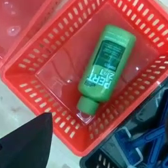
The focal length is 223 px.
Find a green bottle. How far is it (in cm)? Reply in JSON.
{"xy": [104, 67], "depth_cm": 23.3}
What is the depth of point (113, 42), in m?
0.233
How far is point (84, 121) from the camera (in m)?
0.262
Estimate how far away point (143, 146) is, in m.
0.250
